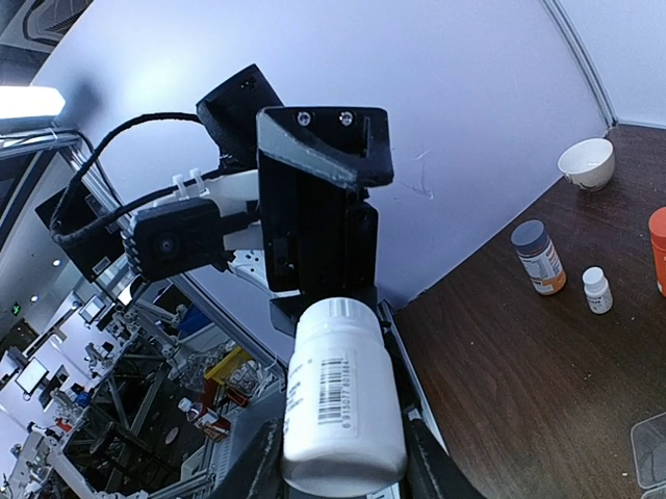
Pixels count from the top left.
Are the camera and point <85, 312> separated by more than 4.4 m? Write 1 for yes and 0 for no.

0

How far away does point <418, 482> sit from the point where this was shot? Use a full sentence.

The depth of point <418, 482> is 0.06 m.

Tell me how far it is between point <62, 327> and point <85, 312>. Use a full sentence.

Measured in 3D, the distance from point <62, 327> to point <85, 312> is 0.34 m.

what depth is point <277, 274> at
Use a full sentence.

The depth of point <277, 274> is 0.21 m.

what depth is point <33, 230> at
Use a full sentence.

Judging by eye, point <33, 230> is 2.84 m from the camera.

Estimate depth: point <454, 310>. Use a full sentence.

The z-distance from the camera to point <454, 310> is 0.59 m.

